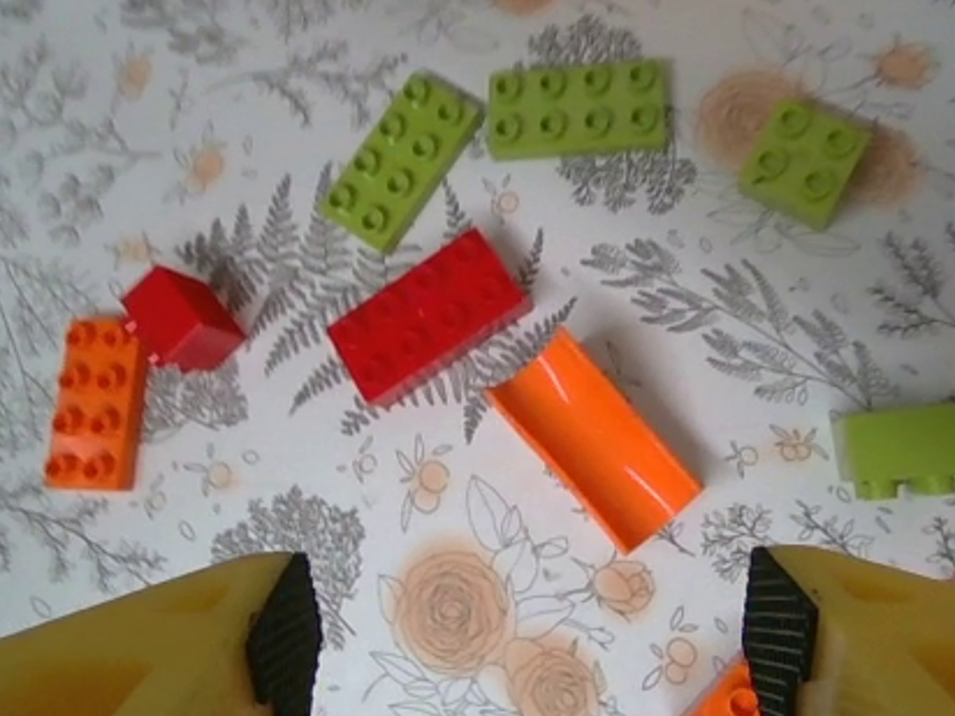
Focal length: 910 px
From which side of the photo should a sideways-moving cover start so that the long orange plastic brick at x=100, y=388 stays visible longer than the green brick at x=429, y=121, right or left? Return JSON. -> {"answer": "right"}
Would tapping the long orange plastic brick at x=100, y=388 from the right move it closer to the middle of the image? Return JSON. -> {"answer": "no"}
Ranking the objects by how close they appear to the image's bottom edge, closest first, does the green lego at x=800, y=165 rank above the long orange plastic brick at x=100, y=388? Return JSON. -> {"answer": "no"}
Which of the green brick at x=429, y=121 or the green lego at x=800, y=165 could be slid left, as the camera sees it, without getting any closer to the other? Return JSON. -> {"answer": "the green brick"}
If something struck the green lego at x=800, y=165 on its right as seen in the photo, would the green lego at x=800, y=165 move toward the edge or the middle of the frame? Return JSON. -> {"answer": "the middle"}
